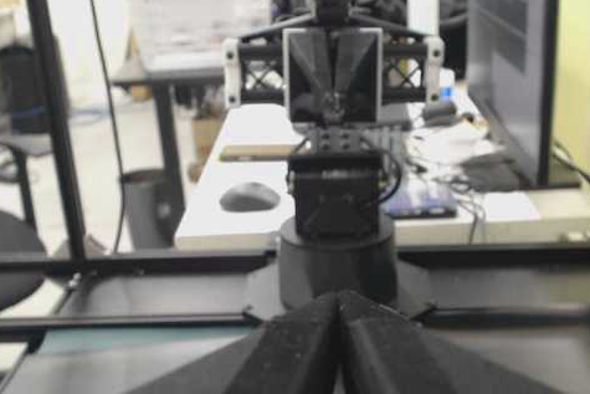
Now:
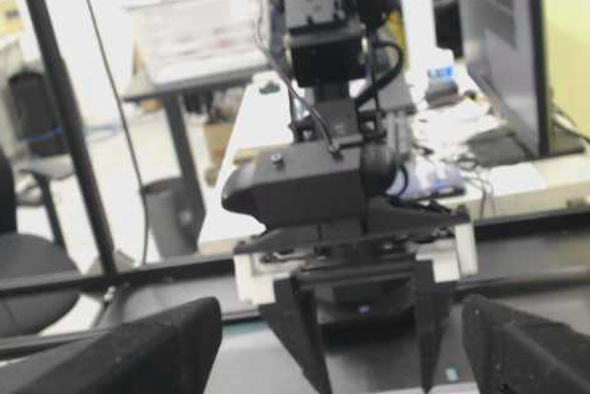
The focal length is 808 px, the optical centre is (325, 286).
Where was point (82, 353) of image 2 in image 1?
on the gripper
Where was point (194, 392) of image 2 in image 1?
on the gripper
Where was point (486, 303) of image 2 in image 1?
on the gripper
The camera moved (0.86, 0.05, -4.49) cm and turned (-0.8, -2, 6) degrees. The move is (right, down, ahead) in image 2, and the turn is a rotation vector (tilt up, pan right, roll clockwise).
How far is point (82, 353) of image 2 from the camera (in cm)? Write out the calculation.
In image 1: it moves with the camera, so can't triangulate
Depth by eye ≈ 11.1 cm
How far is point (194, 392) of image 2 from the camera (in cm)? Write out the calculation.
In image 1: it moves with the camera, so can't triangulate
Depth by eye ≈ 13.9 cm
